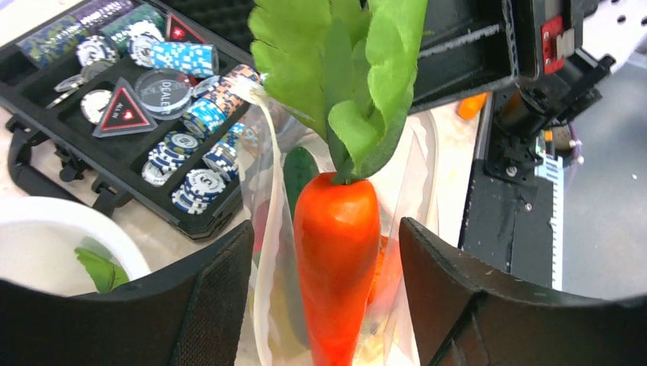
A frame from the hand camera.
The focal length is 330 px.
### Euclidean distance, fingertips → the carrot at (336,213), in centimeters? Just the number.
3.1

